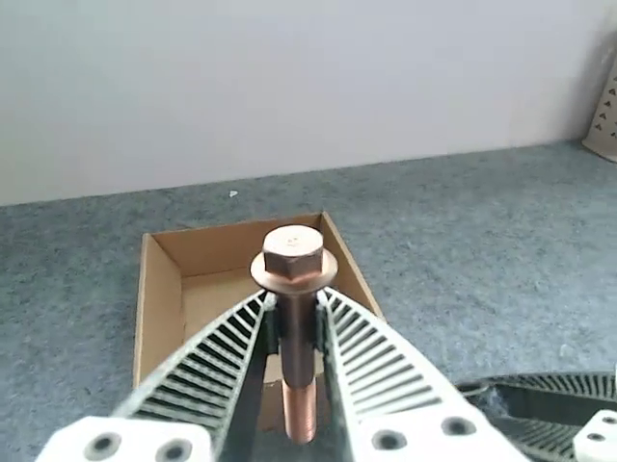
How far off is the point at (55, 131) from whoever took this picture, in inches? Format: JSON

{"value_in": 16.8}

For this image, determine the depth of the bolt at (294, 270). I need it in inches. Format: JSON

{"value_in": 3.9}

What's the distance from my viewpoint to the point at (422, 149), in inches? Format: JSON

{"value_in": 21.8}

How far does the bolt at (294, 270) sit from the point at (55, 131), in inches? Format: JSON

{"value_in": 16.6}

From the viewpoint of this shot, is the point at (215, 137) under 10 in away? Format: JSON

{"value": false}

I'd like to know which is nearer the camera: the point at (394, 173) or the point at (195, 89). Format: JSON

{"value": "point at (195, 89)"}

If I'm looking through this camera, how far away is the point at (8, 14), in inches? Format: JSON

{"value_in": 14.2}

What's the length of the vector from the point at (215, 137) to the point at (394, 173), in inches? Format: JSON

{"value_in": 8.6}

